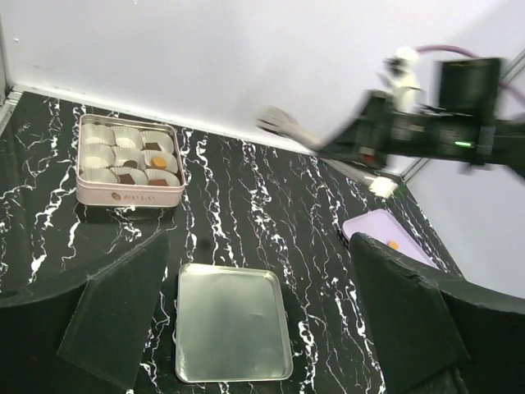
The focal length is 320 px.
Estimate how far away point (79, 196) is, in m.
0.541
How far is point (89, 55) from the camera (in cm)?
66.6
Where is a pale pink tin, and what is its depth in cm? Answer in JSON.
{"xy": [92, 193], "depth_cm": 53.3}
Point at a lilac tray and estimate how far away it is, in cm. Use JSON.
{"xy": [376, 223], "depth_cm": 86.3}
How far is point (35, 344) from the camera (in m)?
0.062
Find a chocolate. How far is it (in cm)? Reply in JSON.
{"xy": [126, 180], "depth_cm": 58.9}
